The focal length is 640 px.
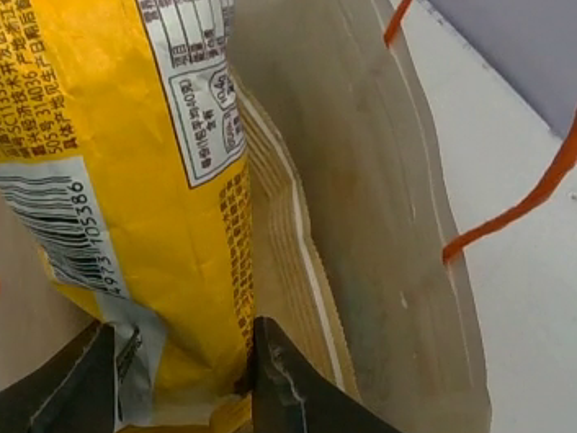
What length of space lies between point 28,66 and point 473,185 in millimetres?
438

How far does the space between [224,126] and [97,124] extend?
0.022m

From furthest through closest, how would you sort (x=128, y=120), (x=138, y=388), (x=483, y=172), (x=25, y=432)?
(x=483, y=172) > (x=138, y=388) > (x=128, y=120) > (x=25, y=432)

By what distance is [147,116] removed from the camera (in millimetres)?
98

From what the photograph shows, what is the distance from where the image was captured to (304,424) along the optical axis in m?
0.084

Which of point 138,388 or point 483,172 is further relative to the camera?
point 483,172

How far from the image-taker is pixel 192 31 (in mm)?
99

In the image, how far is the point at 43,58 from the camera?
8.9 centimetres

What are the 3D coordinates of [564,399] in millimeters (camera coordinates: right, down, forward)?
(186, 124, 446)

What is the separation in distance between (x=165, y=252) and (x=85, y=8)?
4.2cm

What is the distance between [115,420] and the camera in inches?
5.19

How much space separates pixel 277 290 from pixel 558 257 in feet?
1.125

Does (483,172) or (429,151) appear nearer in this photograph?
(429,151)

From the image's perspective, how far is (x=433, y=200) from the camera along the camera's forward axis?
7.72 inches

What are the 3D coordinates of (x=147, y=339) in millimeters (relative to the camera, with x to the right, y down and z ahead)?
(-28, 25, 125)

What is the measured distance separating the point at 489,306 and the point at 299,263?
0.309 m

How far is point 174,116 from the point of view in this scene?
100 millimetres

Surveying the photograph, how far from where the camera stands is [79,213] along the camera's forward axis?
4.02 inches

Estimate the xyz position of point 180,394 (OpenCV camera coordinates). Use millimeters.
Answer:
(-24, 39, 136)

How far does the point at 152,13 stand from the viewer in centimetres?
9.4

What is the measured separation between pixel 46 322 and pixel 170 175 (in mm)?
112

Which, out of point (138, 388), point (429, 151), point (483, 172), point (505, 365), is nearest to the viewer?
point (138, 388)

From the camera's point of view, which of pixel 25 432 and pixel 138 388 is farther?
pixel 138 388
